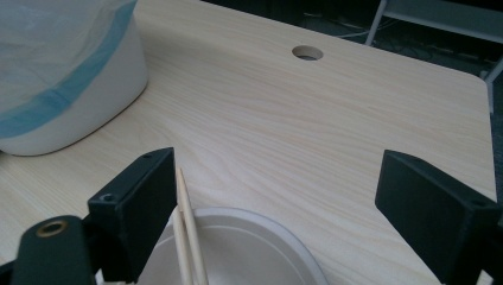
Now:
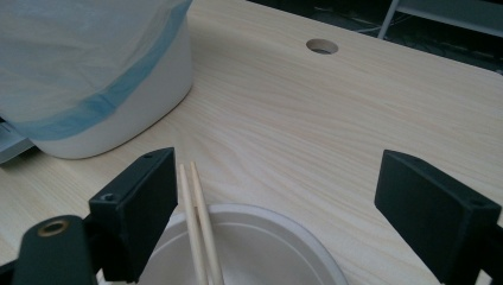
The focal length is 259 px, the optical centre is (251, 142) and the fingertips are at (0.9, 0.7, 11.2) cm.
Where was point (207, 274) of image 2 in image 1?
[192, 275]
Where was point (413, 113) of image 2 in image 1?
[395, 115]
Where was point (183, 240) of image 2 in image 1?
[170, 243]
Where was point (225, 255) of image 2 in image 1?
[211, 258]
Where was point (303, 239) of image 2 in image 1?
[286, 240]
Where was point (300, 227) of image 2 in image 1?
[284, 229]
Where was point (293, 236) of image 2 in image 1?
[277, 238]
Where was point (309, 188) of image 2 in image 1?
[293, 190]
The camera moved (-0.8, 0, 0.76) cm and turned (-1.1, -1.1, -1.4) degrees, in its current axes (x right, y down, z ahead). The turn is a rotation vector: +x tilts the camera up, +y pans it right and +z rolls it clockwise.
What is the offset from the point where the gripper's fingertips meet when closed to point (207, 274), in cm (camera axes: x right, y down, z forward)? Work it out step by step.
Same point in image 1: (192, 275)
Lens distortion: small
With the camera's turn undone = (192, 275) rotated by (1.1, 1.1, 1.4) degrees = (195, 267)
Parallax in x = 195 - 207 = -12 px
Pixels from centre = 195 - 251 = -56 px
Depth = (focal length * move right - pixels from centre * move ahead) / parallax = (259 * (-0.8) - (-56) * 0.76) / (-12) = (-207.2 - (-42.56)) / (-12) = -164.64 / (-12) = 13.7 cm
Right of the camera = (x - centre x) * depth / focal length = (207 - 251) * 13.7 / 259 = -2.3 cm
Down from the camera = (y - centre y) * depth / focal length = (274 - 142) * 13.7 / 259 = 7.0 cm
From the fingertips = (right, down, depth) - fingertips = (-2.3, 7.0, 13.7) - (0.9, 0.7, 11.2) = (-3.2, 6.3, 2.5) cm
Would closing now pinch that exact spot? no
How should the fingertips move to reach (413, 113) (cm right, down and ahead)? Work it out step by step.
Same point in image 1: (395, 115)
Lens distortion: small, but the point shifts too little to triangulate reliably
Estimated depth: about 29.8 cm
Right of the camera: about 18.9 cm
Down from the camera: about -3.4 cm
From the fingertips = (right, down, depth) - fingertips = (18.9, -3.4, 29.8) - (0.9, 0.7, 11.2) = (18.0, -4.1, 18.6) cm
Would closing now pinch that exact spot? no
